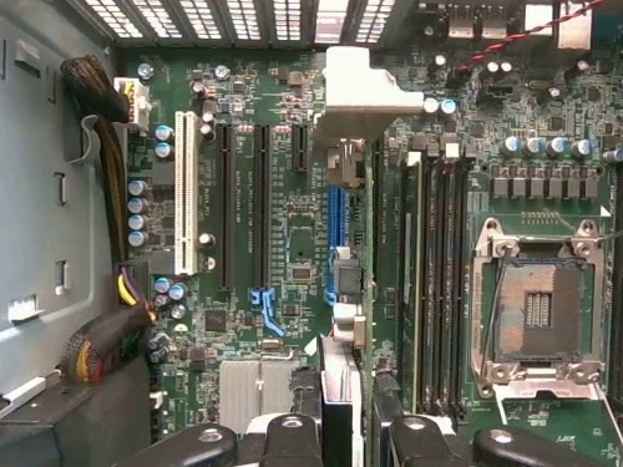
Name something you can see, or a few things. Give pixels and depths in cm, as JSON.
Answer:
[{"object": "motherboard", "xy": [293, 250], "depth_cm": 27.3}, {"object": "gpu", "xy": [342, 420], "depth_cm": 12.6}]

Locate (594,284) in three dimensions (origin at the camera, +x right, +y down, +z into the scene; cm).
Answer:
(16.2, 2.9, 27.7)

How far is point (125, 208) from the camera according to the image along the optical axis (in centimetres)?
26.7

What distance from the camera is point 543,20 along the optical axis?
0.247m

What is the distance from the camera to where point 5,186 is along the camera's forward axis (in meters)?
0.172

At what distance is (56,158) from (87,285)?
6.5 centimetres

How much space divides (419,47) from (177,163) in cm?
14.6

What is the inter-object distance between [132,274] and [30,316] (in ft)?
0.213

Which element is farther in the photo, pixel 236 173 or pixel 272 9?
pixel 236 173

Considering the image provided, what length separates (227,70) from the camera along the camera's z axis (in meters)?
0.269

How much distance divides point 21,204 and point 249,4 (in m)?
0.125

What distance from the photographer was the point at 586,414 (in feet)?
0.916

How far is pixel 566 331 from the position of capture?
0.276 metres

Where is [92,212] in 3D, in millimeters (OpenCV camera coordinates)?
(-109, -10, 245)

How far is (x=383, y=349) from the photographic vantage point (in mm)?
275

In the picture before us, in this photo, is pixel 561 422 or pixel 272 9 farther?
pixel 561 422

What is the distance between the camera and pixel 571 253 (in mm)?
276

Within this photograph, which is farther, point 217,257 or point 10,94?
point 217,257
